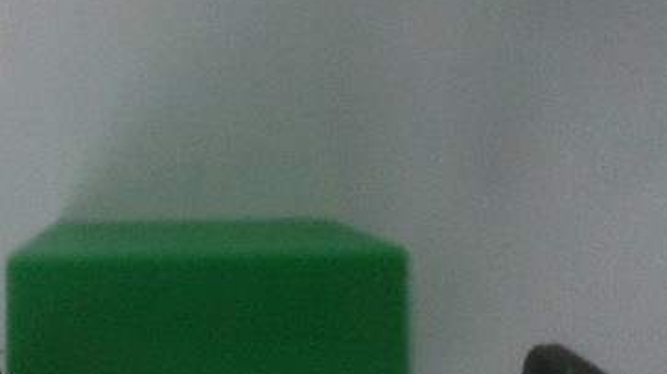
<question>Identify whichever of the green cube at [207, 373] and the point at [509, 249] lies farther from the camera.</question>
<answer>The point at [509, 249].</answer>
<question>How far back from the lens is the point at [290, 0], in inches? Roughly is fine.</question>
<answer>Approximately 7 in.</answer>
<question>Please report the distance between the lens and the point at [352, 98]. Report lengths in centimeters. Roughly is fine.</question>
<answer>Approximately 18 cm.</answer>
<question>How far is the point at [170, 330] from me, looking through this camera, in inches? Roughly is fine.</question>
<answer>Approximately 4 in.</answer>
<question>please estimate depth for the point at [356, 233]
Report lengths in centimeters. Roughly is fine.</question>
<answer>Approximately 17 cm.</answer>
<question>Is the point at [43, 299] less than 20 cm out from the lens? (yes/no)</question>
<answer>Yes.</answer>
